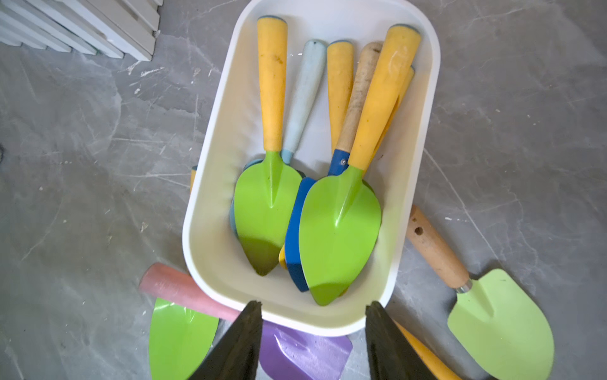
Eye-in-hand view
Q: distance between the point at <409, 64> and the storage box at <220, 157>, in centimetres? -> Straight line: 16.8 centimetres.
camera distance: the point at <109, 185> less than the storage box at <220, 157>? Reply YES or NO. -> NO
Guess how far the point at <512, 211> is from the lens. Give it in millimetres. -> It's about 211 millimetres away.
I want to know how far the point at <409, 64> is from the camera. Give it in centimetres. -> It's roughly 16.1 centimetres from the lens.
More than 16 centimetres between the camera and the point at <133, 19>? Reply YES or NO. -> YES
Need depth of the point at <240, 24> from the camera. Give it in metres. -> Around 0.174 metres.
